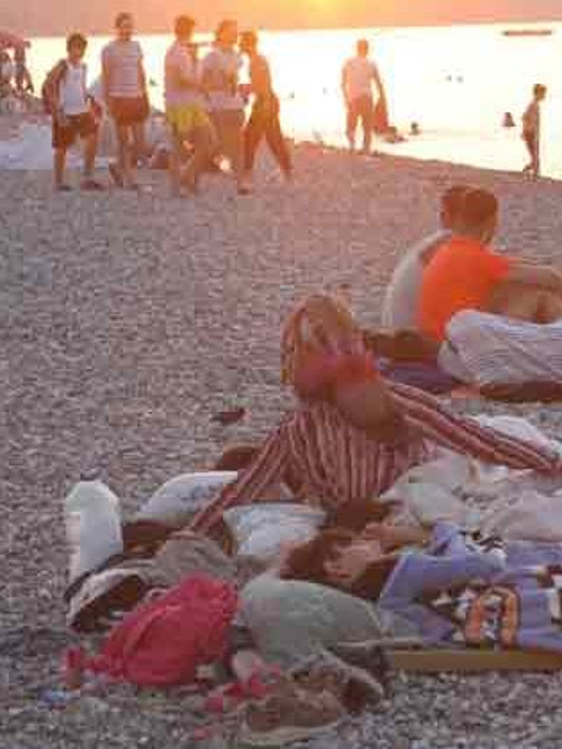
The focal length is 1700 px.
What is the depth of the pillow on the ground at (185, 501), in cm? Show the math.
Edge pixels: (134, 516), (236, 472)
Real size ≈ 39.5 cm
Size in pixels = sqrt((236 - 134)^2 + (516 - 472)^2) = 111 px
Depth = focal length * real size / size in pixels = 1700 * 39.5 / 111 = 605.0 cm
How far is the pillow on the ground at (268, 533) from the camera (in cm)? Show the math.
Edge pixels: (224, 518), (323, 518)
Real size ≈ 32.6 cm
Size in pixels = 323 - 224 = 99 px
Depth = focal length * real size / size in pixels = 1700 * 32.6 / 99 = 559.8 cm
